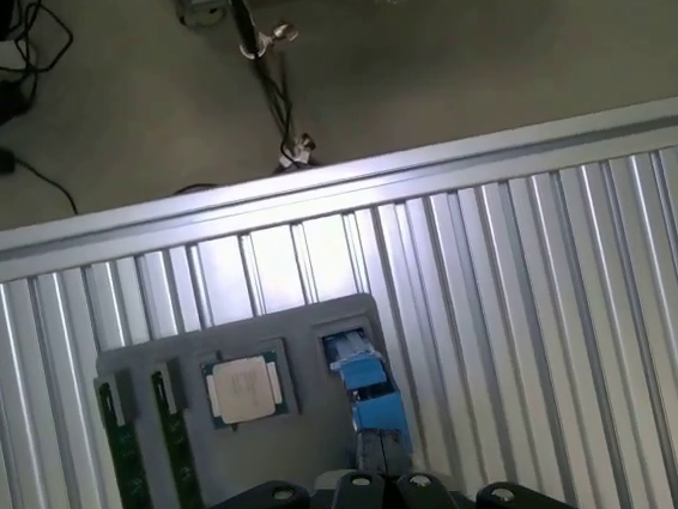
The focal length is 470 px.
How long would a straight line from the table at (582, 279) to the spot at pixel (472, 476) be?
0.168 m.
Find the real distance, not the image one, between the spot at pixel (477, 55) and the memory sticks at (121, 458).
1.243 m.
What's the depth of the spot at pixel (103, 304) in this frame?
0.346 m.
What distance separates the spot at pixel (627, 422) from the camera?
0.345 m.
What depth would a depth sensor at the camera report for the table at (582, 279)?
0.353 m.
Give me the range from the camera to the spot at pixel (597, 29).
1.250 m.
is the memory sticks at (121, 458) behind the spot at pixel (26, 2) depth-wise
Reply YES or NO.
NO.
